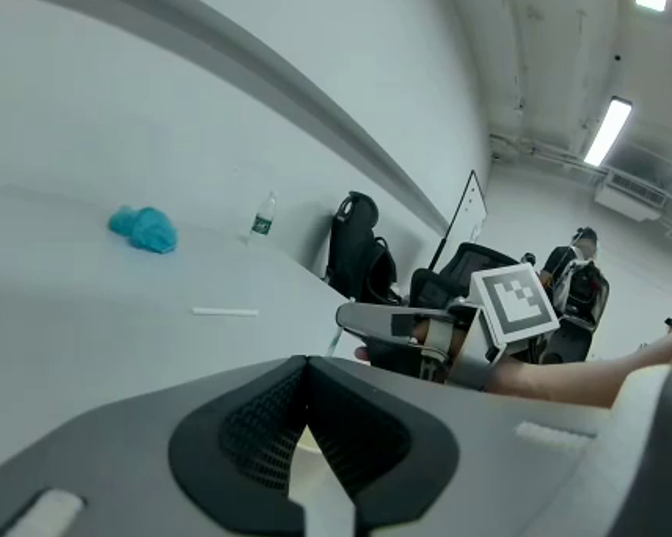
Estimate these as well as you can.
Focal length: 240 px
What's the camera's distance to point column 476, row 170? 297.8 centimeters
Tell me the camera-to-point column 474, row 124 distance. 239.9 centimeters
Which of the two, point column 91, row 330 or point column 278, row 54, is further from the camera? point column 278, row 54
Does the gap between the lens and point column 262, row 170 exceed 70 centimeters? yep
